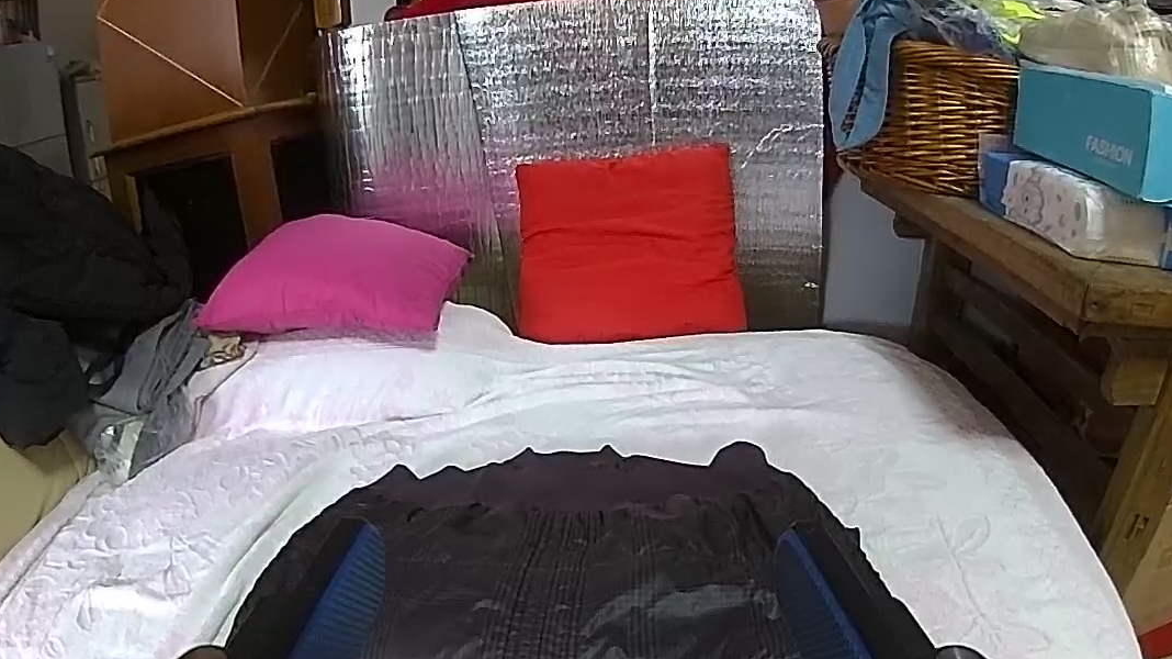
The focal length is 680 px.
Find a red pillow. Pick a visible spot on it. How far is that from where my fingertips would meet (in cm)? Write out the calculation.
Where the fingertips would meet: pixel (572, 521), depth ≈ 12.9 cm
Red pillow: pixel (630, 242), depth ≈ 122.4 cm
Forward = object depth − fingertip depth = 122.4 − 12.9 = 109.5 cm
Right of the fingertips ≈ 11.4 cm
Down from the fingertips ≈ -20.5 cm
Distance = √(forward² + right² + down²) = √(109.5² + 11.4² + (-20.5)²) = 112.0 cm
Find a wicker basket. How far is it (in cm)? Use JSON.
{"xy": [954, 98], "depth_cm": 78.2}
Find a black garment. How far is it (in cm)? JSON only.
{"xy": [9, 261], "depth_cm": 63.2}
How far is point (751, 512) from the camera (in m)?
0.596
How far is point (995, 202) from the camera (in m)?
0.741
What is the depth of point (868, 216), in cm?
127.9
